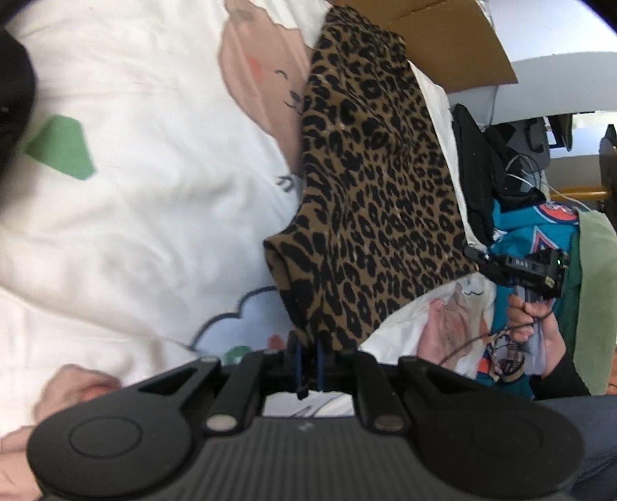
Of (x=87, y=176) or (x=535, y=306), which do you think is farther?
(x=535, y=306)

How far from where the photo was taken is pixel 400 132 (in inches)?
13.10

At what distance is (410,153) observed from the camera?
36.2 centimetres

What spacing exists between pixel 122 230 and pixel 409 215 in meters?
0.319

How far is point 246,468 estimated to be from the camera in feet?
0.150

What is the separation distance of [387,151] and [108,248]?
304mm

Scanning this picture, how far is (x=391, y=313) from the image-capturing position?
0.991ft

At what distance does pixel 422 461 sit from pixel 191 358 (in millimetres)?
157

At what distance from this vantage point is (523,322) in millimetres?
344

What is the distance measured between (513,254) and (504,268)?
0.326 metres

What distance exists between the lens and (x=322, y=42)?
236 millimetres

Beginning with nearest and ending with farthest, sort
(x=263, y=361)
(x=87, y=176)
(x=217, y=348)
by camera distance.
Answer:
(x=263, y=361)
(x=87, y=176)
(x=217, y=348)

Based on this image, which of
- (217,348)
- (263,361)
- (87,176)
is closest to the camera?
(263,361)

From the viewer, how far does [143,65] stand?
0.141 m

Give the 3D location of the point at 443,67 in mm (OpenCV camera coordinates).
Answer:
(288, -427, 442)

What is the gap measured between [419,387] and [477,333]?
22.88 inches

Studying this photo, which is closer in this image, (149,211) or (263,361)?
(263,361)

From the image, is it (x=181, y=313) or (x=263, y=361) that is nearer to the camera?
(x=263, y=361)

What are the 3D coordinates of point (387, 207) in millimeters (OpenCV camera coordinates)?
(94, -74, 318)

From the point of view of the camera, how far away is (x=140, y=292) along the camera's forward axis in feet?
0.493

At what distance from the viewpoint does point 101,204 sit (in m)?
0.136

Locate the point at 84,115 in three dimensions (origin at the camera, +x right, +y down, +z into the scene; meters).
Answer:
(-0.138, -0.098, 0.121)

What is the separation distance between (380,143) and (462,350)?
1.322 feet
